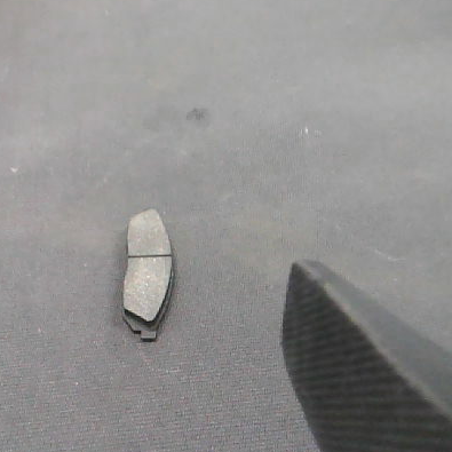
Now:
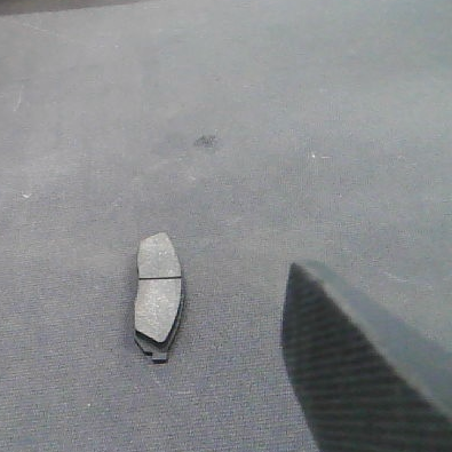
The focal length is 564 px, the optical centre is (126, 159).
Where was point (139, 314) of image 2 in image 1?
[128, 292]
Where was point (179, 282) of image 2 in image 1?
[168, 260]
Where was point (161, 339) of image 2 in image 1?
[150, 317]
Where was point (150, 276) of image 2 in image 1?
[139, 254]
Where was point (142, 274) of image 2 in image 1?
[131, 251]
